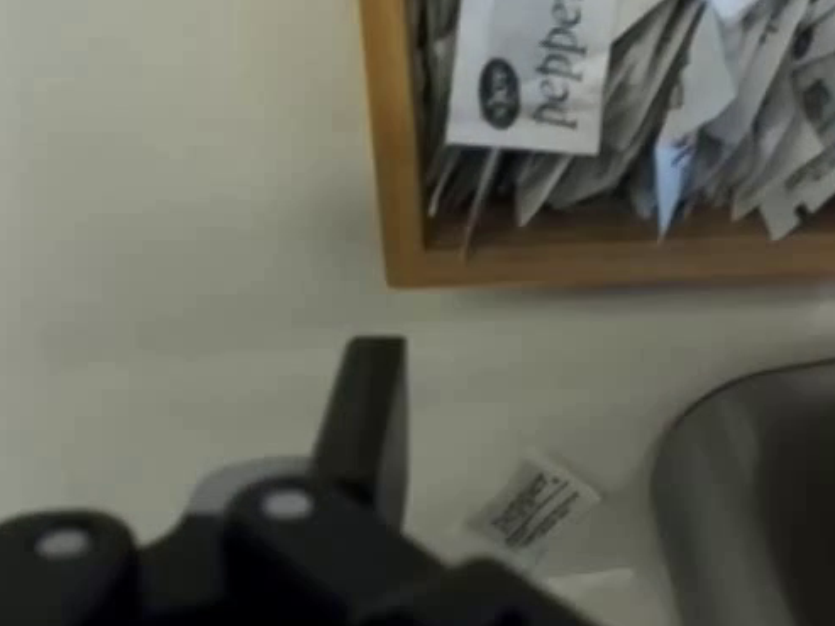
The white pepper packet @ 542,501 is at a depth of 341mm.
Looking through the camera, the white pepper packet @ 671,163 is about 224mm away.
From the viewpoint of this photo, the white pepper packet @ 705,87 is 216mm away.
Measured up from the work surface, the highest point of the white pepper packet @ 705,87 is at 66mm.
